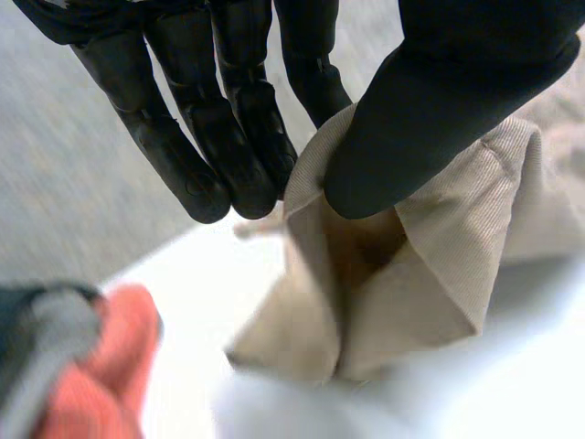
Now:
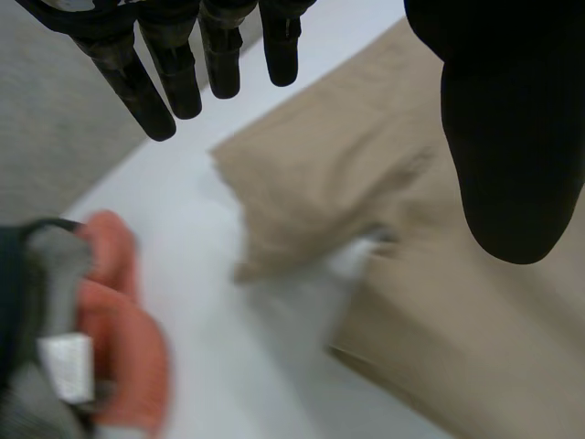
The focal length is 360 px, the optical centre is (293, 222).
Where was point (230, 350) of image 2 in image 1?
out of view
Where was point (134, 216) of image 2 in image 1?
[169, 298]
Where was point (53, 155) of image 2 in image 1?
[106, 221]
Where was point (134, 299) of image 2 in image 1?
[135, 409]
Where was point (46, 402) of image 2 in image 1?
out of view
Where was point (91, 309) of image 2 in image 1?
[67, 415]
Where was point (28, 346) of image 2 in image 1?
out of view
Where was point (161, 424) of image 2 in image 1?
out of view
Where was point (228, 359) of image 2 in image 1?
out of view
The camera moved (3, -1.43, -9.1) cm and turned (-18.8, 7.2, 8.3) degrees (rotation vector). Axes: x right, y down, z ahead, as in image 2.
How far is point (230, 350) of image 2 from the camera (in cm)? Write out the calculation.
In image 1: out of view, so can't triangulate
Depth by eye ≈ 27.4 cm
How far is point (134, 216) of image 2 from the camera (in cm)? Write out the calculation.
In image 1: (169, 298)
Lens distortion: small
Without the rotation = (169, 298) rotated by (18.8, -7.2, -8.3) degrees = (123, 201)
Disparity in y = 201 - 216 = -15 px
Pixels from centre = 201 - 222 = -21 px
Depth = (focal length * move down - pixels from centre * move ahead) / disparity = (360 * (-1.43) - (-21) * (-9.1)) / (-15) = (-514.8 - 191.1) / (-15) = -705.9 / (-15) = 47.1 cm
